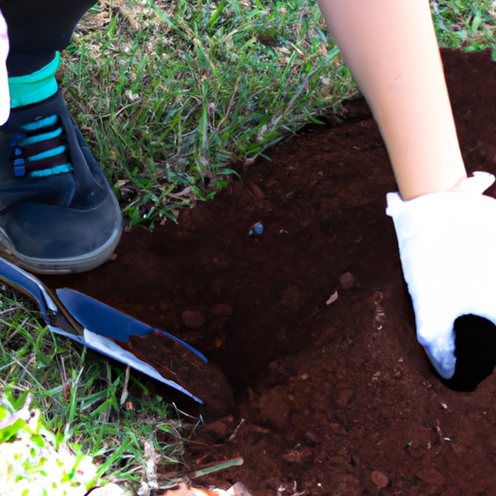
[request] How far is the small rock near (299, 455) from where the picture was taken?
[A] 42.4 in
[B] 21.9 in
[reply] [B]
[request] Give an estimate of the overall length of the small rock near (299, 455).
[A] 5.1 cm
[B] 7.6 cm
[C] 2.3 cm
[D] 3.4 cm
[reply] [C]
